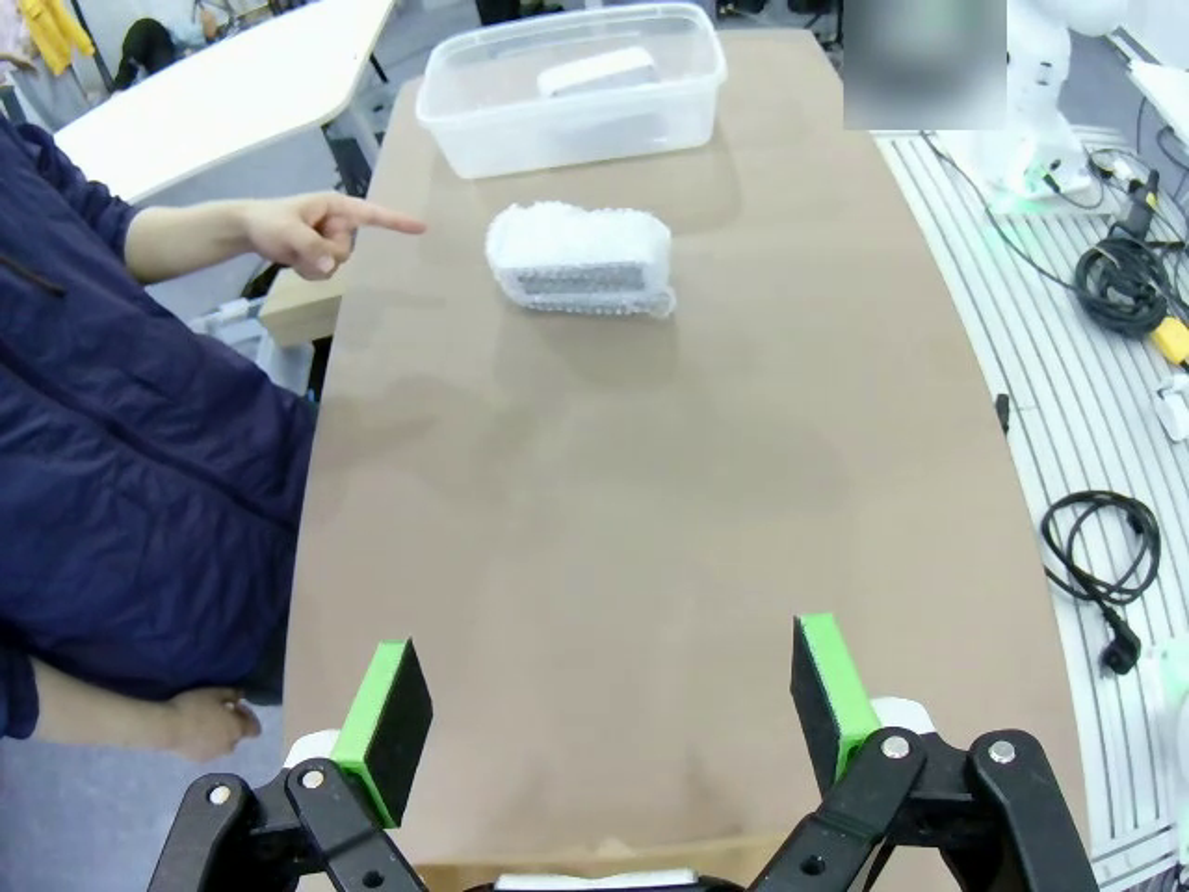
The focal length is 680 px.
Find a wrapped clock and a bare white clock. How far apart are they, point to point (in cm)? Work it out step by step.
Wrapped clock: at (576, 259), depth: about 53.6 cm
Bare white clock: at (595, 73), depth: about 66.6 cm
Difference in the image plane: about 26.4 cm
Depth difference = 66.6 - 53.6 = 13.0 cm
Distance = sqrt(difference in the image plane^2 + depth difference^2) = sqrt(26.4^2 + 13.0^2) = 29.4 cm
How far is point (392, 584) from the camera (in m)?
0.505
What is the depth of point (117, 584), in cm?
46.4
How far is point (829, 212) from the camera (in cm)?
62.4
